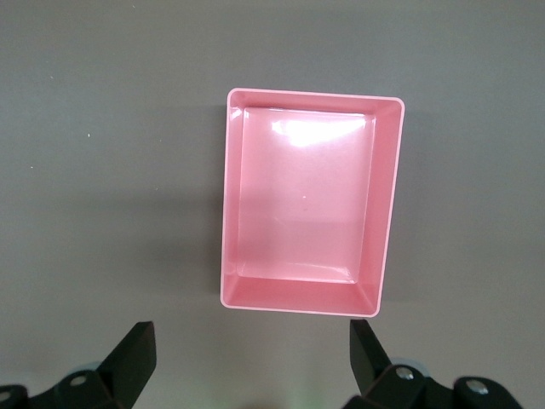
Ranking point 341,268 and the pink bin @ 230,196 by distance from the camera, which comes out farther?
point 341,268

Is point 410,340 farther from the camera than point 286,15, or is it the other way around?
point 410,340

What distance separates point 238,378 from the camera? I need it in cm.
63

